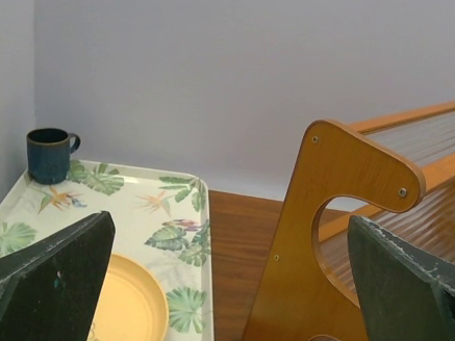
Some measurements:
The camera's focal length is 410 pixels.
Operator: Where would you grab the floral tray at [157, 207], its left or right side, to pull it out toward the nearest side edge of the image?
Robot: left
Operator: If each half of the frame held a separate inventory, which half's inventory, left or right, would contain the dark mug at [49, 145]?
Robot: left
